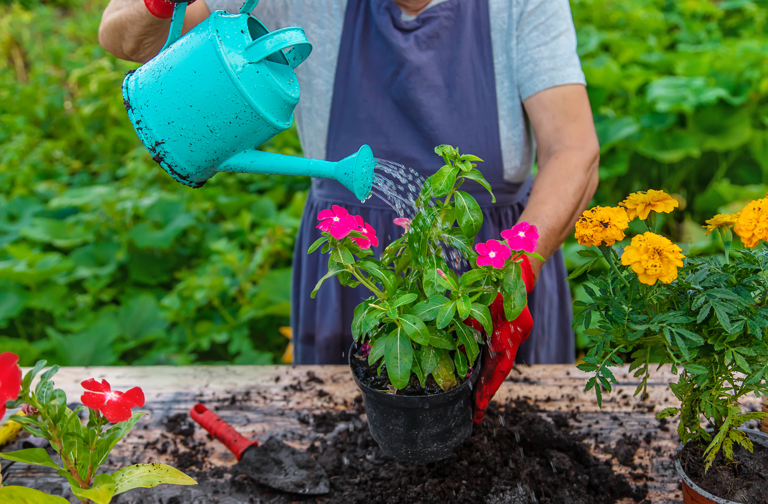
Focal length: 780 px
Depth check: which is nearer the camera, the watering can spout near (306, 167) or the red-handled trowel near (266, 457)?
The watering can spout is closest.
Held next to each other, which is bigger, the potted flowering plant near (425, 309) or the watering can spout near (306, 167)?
The potted flowering plant wins.
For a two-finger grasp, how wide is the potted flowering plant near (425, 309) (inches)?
Around 8.2 in, I'd say.
